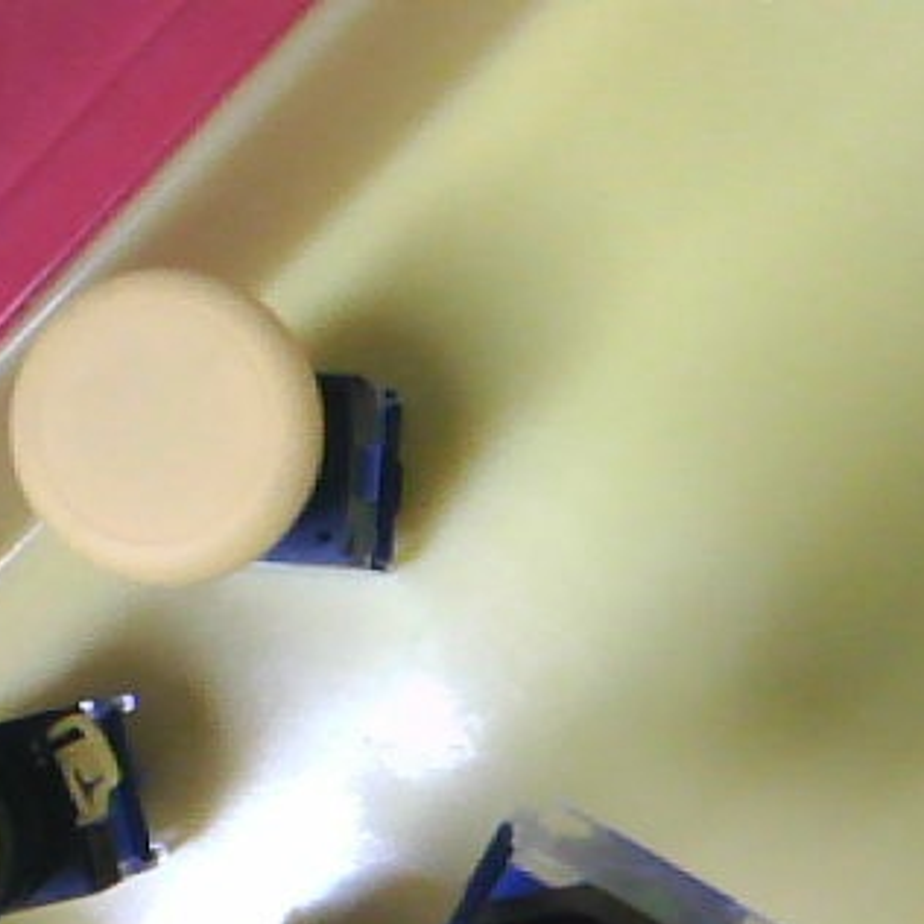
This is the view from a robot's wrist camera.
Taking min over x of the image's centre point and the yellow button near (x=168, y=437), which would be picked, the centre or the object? the object
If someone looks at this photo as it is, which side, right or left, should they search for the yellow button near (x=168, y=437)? left
